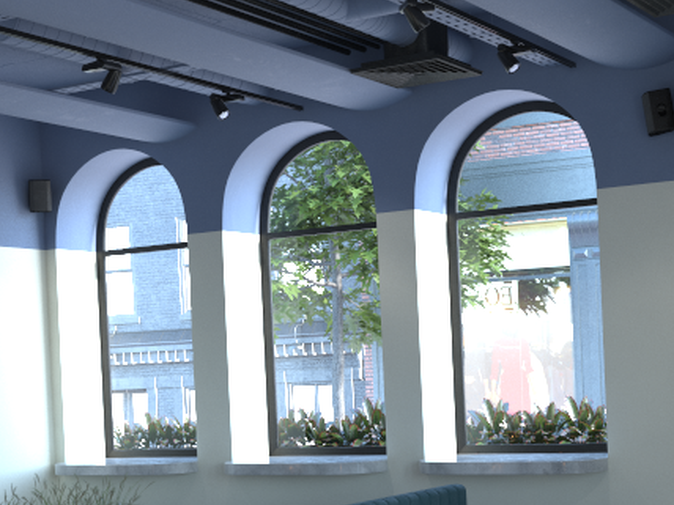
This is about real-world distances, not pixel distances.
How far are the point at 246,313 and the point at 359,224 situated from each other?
1.09m

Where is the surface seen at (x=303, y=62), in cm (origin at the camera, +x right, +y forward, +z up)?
(-20, 838, 111)

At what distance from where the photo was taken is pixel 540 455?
9116 millimetres

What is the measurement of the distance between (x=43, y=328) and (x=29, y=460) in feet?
3.44

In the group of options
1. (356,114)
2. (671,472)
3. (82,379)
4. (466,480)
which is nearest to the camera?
(671,472)

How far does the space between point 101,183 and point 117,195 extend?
176mm

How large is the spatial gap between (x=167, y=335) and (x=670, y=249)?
4317 mm

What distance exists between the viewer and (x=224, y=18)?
30.0 feet

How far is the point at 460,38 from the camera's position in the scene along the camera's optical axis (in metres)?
9.12

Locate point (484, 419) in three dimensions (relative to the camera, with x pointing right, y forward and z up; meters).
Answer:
(1.02, 9.62, -1.16)

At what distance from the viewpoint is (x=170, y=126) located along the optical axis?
33.5ft

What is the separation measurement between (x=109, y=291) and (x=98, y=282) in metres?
0.13

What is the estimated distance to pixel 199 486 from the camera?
1025 cm

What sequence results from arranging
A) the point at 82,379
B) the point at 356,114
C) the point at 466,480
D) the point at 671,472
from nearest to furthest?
the point at 671,472
the point at 466,480
the point at 356,114
the point at 82,379

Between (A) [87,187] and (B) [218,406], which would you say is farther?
(A) [87,187]

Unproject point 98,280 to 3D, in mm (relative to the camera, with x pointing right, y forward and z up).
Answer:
(-1943, 11475, -238)

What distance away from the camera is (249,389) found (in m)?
10.4

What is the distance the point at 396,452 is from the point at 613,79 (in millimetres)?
2830

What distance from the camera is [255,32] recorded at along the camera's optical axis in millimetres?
9522

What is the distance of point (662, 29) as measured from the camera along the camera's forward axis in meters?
8.01

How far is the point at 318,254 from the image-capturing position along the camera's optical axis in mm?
10397

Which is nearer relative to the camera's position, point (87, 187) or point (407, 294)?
point (407, 294)

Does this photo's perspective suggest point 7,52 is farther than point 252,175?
No
